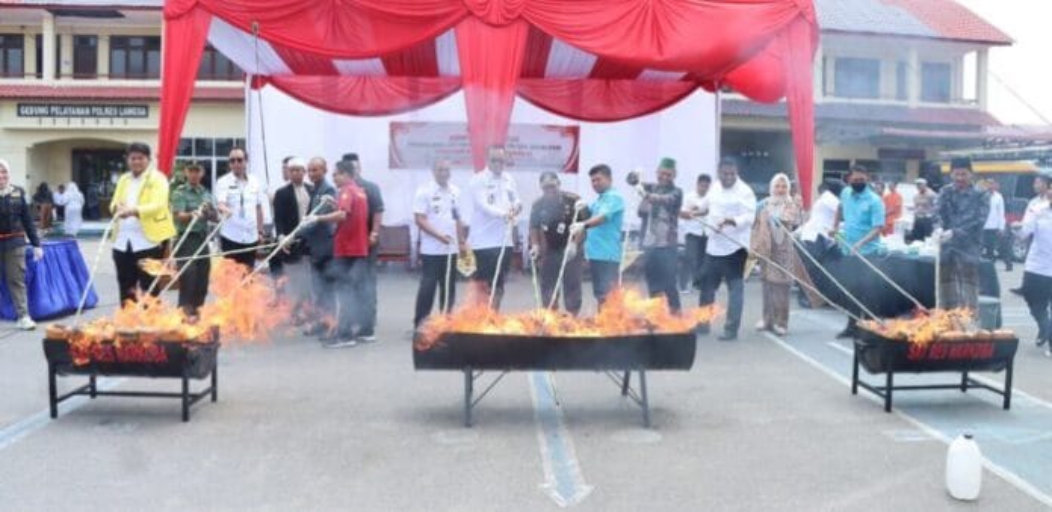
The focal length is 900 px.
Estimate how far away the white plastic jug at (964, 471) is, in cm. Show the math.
Endpoints: (965, 433), (962, 500)
Actual size ≈ 31.2 cm
Size in pixels = √((965 - 962)² + (500 - 433)²) = 67 px
Distance from the camera = focal length × actual size / size in pixels = 900 × 31.2 / 67 = 419.1 cm
